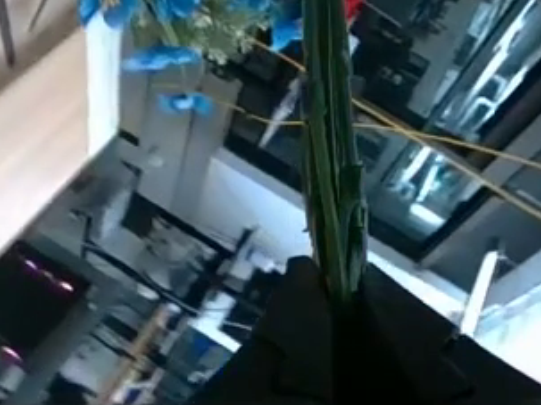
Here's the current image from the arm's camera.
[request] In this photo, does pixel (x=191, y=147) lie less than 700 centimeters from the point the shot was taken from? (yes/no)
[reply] Yes
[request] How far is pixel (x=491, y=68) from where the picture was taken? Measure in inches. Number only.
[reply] 160.7
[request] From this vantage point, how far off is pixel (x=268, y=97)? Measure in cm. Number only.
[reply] 337.8
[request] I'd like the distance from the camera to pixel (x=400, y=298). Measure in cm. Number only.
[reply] 8.7
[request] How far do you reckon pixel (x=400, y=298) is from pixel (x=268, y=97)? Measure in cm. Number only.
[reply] 335.2
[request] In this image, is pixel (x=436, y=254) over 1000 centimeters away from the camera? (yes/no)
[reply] No
